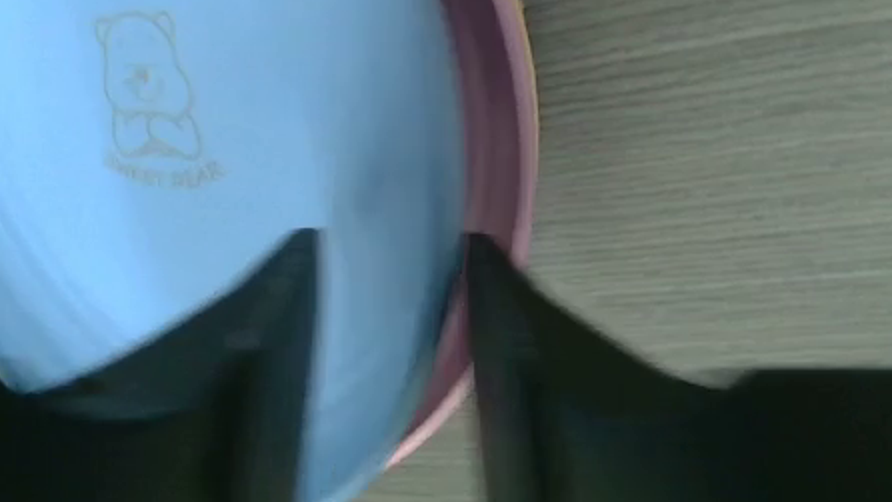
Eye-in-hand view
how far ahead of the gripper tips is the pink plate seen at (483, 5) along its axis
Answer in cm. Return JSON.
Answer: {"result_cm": 3.8}
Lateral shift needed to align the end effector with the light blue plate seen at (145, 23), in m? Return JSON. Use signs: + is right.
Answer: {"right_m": -0.062}
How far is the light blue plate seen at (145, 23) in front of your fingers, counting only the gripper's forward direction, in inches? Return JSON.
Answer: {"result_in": 2.7}
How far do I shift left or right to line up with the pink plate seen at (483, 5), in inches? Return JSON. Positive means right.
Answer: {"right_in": 0.7}
